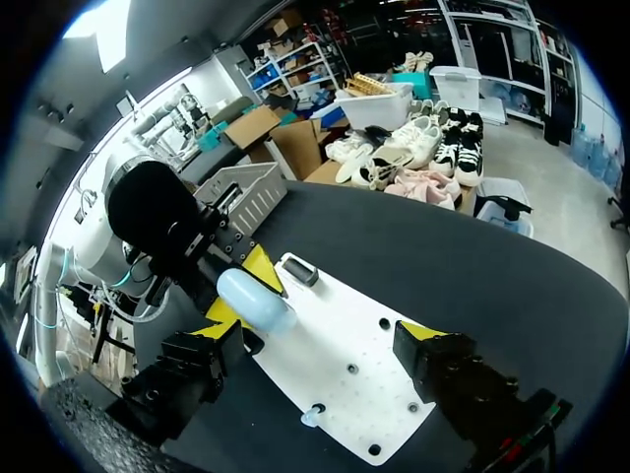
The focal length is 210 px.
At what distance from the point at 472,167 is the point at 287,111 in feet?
10.880

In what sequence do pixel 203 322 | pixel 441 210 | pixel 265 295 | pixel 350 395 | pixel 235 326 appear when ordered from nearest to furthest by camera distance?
pixel 235 326 < pixel 265 295 < pixel 350 395 < pixel 441 210 < pixel 203 322

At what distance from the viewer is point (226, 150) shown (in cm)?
124.1

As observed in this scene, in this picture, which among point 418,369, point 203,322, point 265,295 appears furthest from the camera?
point 203,322

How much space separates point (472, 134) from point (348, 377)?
91.7cm

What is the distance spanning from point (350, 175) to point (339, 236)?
1.840 ft

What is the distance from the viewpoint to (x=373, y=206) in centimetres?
34.1

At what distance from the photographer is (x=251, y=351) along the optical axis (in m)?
0.243

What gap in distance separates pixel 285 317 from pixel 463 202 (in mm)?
658

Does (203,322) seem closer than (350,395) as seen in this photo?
No

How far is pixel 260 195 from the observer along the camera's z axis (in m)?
0.419

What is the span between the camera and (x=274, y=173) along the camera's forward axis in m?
0.425

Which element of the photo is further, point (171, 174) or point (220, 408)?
point (220, 408)

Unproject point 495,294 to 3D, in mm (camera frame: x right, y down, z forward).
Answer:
(209, 55, 176)

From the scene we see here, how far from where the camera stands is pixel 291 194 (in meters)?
0.467

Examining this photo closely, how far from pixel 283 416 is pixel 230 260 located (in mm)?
206

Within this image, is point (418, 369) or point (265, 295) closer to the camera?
point (418, 369)

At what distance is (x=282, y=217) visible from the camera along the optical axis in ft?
1.400

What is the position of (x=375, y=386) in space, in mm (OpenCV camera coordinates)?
(58, 144, 175)

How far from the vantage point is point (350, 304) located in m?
0.245

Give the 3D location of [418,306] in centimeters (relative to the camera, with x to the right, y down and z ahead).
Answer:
(11.6, 6.9, 21.5)

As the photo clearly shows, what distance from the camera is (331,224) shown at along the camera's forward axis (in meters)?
0.355

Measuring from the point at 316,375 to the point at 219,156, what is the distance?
147.8cm
